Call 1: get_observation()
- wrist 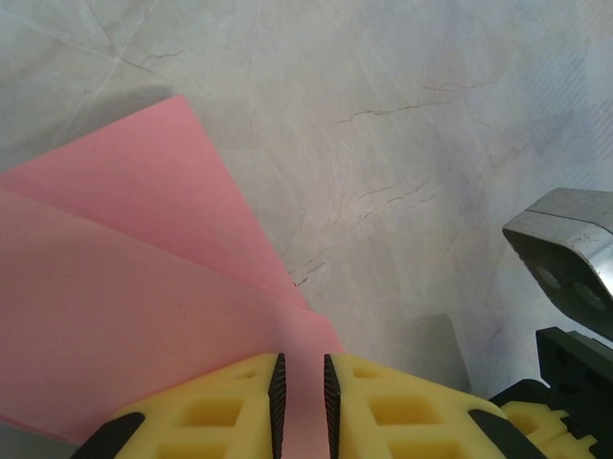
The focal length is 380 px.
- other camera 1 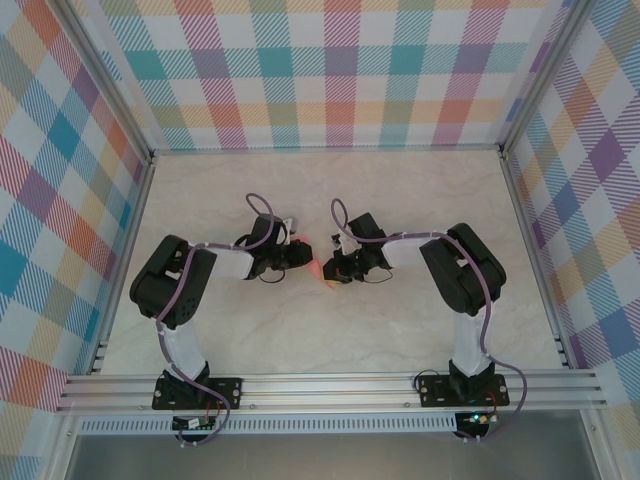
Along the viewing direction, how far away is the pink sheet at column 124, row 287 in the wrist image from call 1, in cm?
7.3
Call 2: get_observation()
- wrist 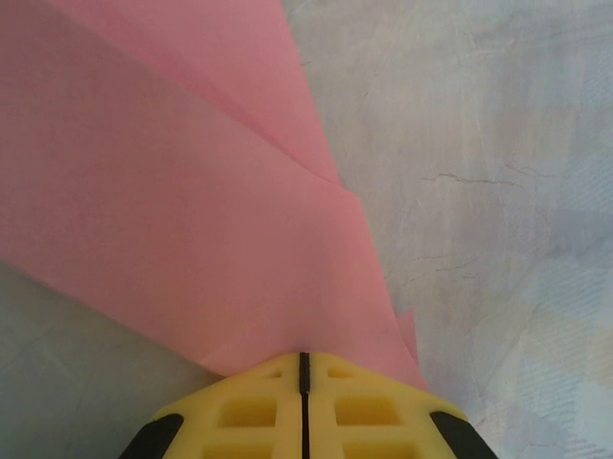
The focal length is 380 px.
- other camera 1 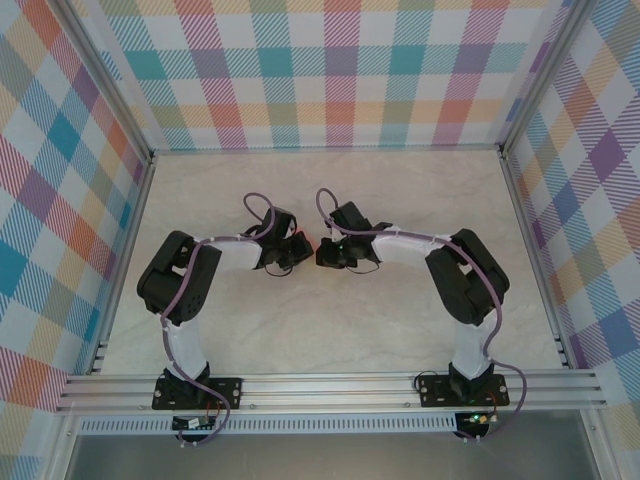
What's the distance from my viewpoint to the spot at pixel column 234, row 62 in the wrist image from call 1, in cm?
9.8
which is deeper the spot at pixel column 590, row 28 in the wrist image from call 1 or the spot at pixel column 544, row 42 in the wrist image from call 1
spot at pixel column 590, row 28 in the wrist image from call 1
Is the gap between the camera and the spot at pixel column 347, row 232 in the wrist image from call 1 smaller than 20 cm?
yes
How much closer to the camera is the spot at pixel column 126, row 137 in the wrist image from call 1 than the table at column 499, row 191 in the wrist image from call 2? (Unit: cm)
7.1
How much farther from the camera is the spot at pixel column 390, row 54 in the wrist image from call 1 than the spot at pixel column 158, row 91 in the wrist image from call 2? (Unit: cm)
7.7
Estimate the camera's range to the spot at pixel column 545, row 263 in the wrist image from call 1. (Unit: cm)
11.7
